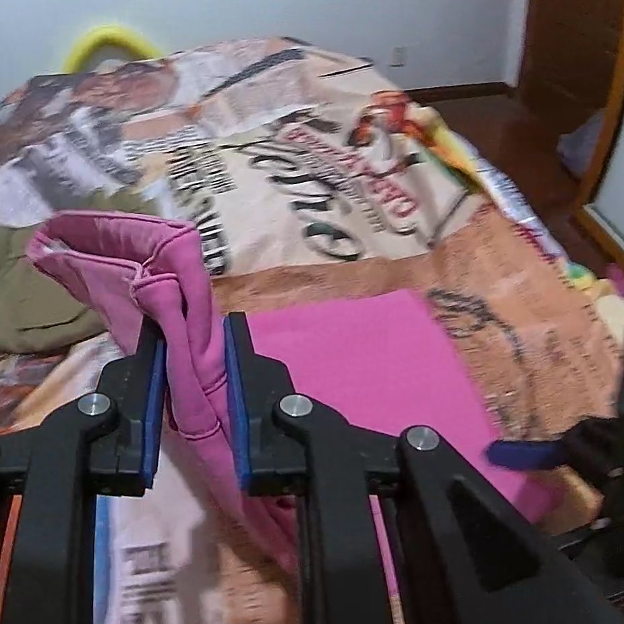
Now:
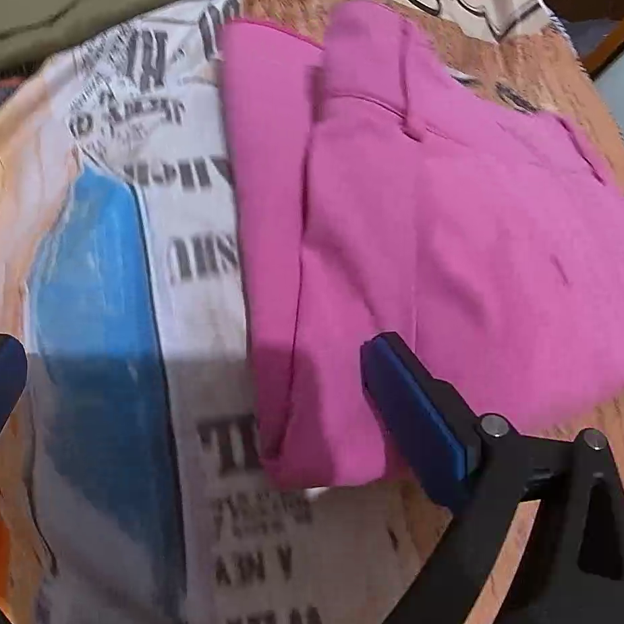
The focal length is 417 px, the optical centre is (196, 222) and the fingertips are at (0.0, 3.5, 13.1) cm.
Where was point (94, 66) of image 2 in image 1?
[102, 354]
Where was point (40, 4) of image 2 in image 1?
[64, 308]
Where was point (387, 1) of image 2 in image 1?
[306, 268]
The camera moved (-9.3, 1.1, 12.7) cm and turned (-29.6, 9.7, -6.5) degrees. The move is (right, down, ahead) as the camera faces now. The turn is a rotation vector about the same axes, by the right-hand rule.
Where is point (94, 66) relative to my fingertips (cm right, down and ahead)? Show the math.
Match in image 1: (102, 354)
Lens distortion: large, but it has little effect on this depth
Without the rotation = (102, 354) rotated by (29.6, -9.7, 6.5) degrees = (23, 118)
Shift in x = 23 - 94 = -71 px
Pixels from centre = 23 - 196 = -173 px
Depth = (focal length * move right - pixels from centre * move ahead) / shift = (417 * (-9.3) - (-173) * 12.7) / (-71) = (-3878.1 - (-2197.1)) / (-71) = -1681 / (-71) = 23.7 cm
Right of the camera: about -6.3 cm
Down from the camera: about -9.5 cm
From the fingertips = (right, down, depth) - fingertips = (-6.3, -9.5, 23.7) - (0.0, 3.5, 13.1) = (-6.3, -13.0, 10.6) cm
Between the fingers? no
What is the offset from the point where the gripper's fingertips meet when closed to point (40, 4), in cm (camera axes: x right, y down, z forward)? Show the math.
Match in image 1: (64, 308)
Lens distortion: too large to triangulate
Depth: about 24.9 cm
Right of the camera: about -11.0 cm
Down from the camera: about -15.3 cm
From the fingertips = (right, down, depth) - fingertips = (-11.0, -15.3, 24.9) - (0.0, 3.5, 13.1) = (-11.0, -18.8, 11.8) cm
Between the fingers? no
